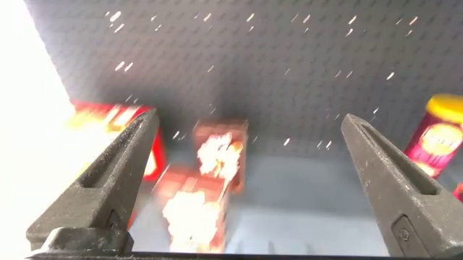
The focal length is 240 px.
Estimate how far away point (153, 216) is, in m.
0.43
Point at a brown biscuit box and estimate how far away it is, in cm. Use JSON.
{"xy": [219, 136], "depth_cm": 41.3}
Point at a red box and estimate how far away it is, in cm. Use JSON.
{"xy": [190, 193], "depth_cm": 33.3}
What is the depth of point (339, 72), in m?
0.44
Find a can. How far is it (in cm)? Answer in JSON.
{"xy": [435, 144], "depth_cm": 38.6}
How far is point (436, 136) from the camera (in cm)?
38.1
